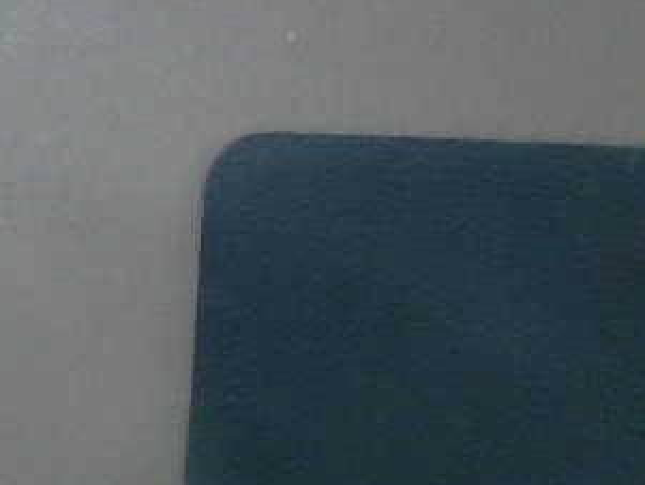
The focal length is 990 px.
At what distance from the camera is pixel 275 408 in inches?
6.83

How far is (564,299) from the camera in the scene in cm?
17.3

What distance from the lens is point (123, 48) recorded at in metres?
0.18

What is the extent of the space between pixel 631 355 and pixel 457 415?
0.03 meters

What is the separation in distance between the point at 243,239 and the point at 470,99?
0.150ft

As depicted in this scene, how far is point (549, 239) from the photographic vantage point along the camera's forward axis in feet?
0.57

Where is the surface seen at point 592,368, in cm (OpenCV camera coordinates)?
(4.5, 2.1, 17.3)

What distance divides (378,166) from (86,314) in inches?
2.30

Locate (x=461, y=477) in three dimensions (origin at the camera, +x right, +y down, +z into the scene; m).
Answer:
(0.023, 0.040, 0.172)

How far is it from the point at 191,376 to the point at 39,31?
0.07 metres

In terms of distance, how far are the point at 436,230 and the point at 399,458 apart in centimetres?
4.0

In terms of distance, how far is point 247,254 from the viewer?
175mm

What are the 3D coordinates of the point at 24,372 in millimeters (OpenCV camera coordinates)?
(-55, 24, 176)

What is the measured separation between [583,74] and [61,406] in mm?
108

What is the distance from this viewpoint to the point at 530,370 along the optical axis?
0.17 m

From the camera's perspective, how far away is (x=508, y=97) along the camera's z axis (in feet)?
0.57

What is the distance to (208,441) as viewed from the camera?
17.4 centimetres

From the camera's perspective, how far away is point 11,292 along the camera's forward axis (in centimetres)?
17.6
